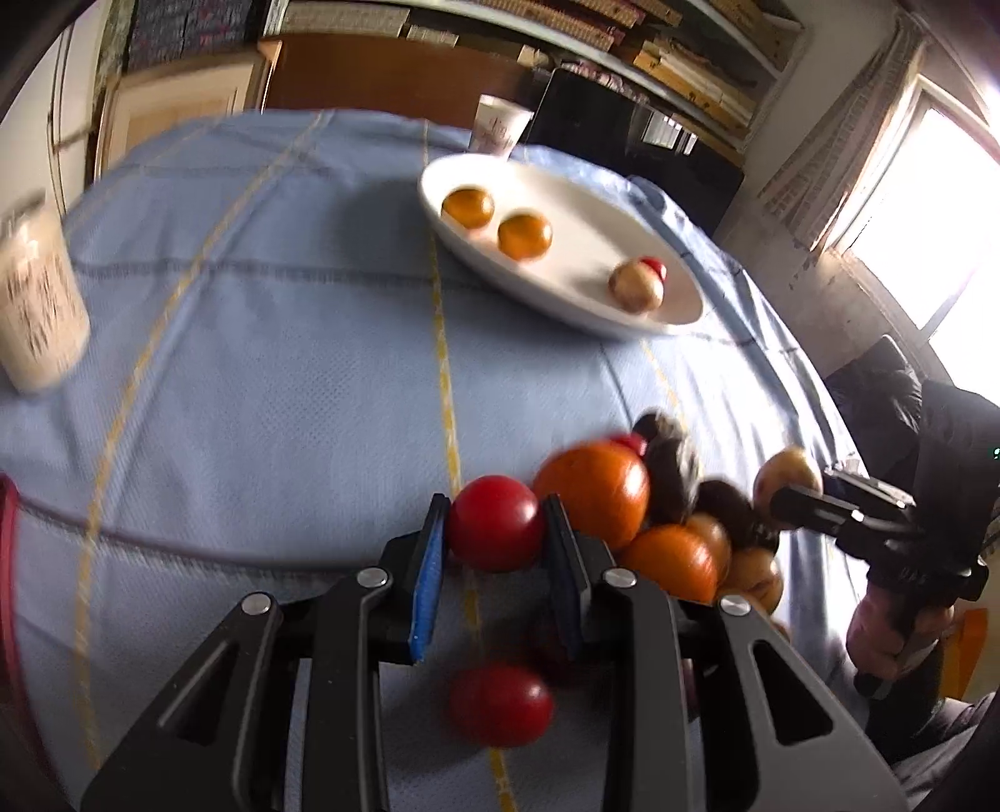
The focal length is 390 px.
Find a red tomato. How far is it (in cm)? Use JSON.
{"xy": [497, 522], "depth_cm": 10.7}
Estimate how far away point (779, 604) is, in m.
0.170
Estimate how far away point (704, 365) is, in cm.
29.4
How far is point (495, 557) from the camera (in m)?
0.106
